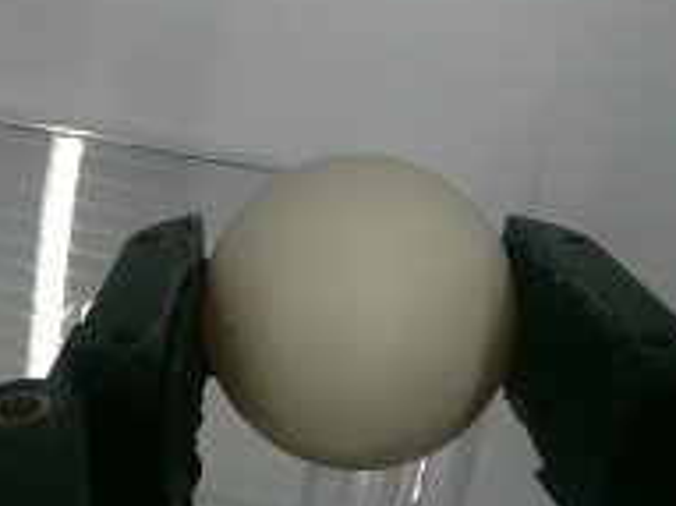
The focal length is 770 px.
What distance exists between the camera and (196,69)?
0.30 meters

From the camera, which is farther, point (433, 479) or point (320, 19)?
point (433, 479)

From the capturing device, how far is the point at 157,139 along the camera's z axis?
0.31m

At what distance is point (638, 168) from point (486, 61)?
0.07m

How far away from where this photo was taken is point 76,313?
323 mm

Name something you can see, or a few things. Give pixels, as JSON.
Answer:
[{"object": "white ball", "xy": [359, 313]}]

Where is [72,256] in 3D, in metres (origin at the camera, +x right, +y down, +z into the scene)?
(-0.113, 0.001, 0.319)

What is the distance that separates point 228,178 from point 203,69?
1.78 inches

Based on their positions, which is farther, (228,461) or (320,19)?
(228,461)

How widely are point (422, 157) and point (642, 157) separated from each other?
0.09 metres

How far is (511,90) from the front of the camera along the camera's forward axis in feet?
1.00

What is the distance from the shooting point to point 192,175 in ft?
1.02

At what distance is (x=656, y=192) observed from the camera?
0.31m

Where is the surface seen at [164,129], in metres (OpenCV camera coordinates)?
(-0.071, -0.051, 0.309)

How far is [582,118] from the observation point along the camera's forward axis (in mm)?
305

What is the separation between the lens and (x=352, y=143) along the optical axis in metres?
0.31

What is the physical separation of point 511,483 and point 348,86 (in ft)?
0.59
